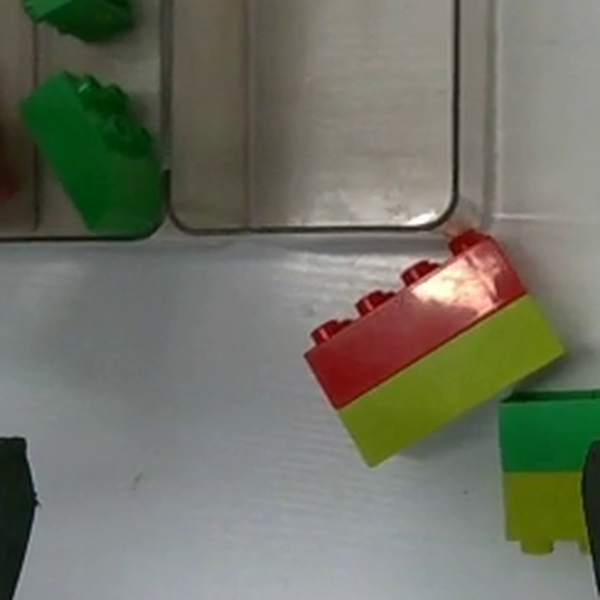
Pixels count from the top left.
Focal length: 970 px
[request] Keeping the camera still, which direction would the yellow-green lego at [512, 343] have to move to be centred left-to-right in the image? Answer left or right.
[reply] left
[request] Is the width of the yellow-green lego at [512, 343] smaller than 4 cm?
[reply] yes
